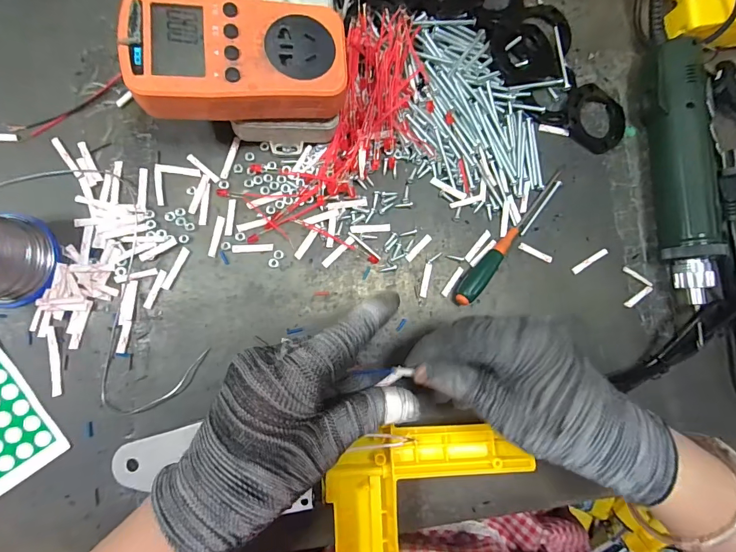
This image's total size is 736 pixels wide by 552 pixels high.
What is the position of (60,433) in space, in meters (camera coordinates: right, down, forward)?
(-0.212, 0.109, 0.269)

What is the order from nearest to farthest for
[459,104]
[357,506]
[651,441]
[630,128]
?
[651,441] → [357,506] → [459,104] → [630,128]

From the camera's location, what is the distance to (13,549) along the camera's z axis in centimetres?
25.7

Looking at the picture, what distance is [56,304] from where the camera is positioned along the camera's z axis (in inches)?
10.59

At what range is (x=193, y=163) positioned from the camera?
29.1 cm

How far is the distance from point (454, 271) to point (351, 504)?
0.191m

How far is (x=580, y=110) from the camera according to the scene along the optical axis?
0.342 metres

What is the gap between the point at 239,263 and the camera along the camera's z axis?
29.2 centimetres

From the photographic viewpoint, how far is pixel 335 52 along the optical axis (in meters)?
0.241

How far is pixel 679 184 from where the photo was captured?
31.9 cm

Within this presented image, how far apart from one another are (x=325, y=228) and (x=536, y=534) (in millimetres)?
336

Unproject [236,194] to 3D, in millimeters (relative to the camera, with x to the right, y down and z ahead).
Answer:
(-100, -62, 295)

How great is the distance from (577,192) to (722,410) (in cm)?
23.1

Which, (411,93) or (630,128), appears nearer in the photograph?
(411,93)

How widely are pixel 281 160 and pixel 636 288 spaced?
31.4cm

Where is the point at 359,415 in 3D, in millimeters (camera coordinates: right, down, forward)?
(-5, 76, 211)

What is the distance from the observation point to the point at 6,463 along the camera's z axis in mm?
262

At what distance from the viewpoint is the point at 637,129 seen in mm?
350

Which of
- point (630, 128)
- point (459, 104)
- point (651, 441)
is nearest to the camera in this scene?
point (651, 441)

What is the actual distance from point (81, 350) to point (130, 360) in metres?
0.033

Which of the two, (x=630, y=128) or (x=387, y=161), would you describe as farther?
(x=630, y=128)

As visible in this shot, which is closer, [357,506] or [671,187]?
[357,506]

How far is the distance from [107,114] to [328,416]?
275 millimetres
